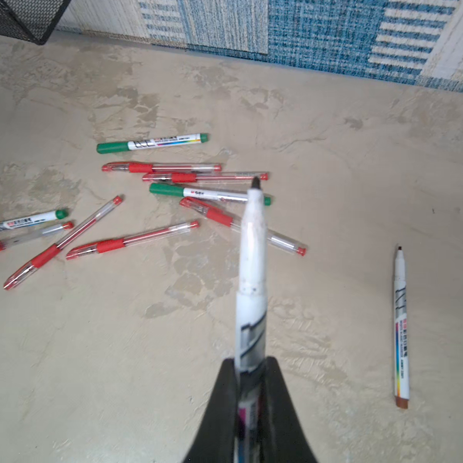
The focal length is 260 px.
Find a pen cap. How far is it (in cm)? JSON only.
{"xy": [161, 188], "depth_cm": 30.4}
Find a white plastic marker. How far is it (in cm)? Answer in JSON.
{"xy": [400, 282], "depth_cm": 25.0}
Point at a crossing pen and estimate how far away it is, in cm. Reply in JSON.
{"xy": [32, 266], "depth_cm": 29.0}
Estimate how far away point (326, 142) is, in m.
0.317
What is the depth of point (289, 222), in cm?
28.7
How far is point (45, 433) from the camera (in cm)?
24.1
